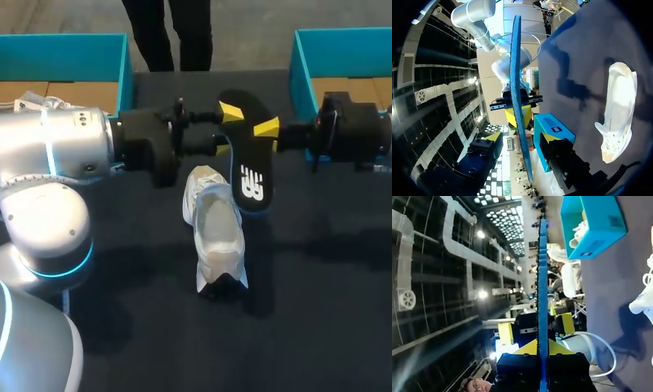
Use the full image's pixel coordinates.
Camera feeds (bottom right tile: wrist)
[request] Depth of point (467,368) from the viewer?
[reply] 5.36m
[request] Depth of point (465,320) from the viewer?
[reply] 5.89m
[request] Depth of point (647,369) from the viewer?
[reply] 0.24m
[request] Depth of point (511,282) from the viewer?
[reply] 7.80m
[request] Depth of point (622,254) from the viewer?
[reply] 0.38m
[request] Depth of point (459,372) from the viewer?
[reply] 4.88m
